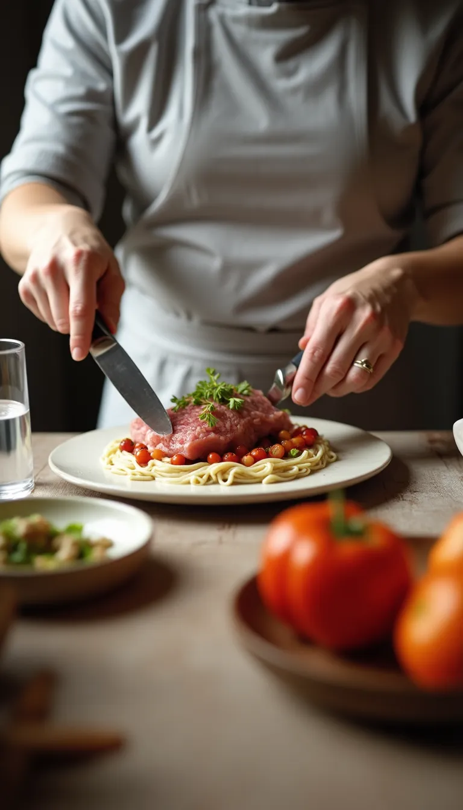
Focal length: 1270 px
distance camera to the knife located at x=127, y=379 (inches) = 42.9
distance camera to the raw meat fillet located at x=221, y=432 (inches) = 42.4
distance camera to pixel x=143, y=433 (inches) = 43.6
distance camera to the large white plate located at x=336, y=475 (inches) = 40.1
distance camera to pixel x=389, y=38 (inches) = 51.0
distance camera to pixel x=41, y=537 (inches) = 33.1
